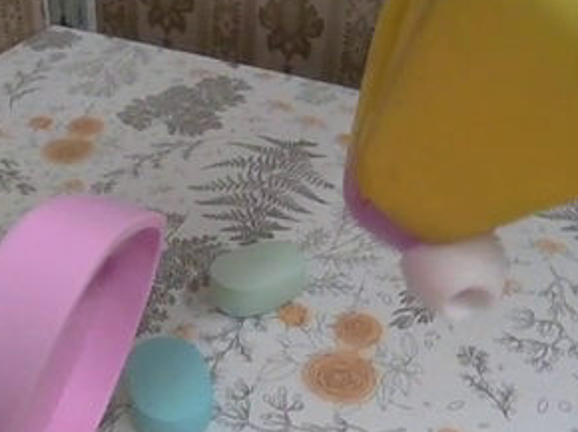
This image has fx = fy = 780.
From the camera's spot, on which side of the paler mint bud @ (258, 277) should I tell someone to look for the cyan bud @ (170, 389), right or left?
A) left B) right
A) left

In the camera's image, would moving the cyan bud @ (170, 389) straight to the left head it toward the paler mint bud @ (258, 277)?
A) no B) yes
A) no

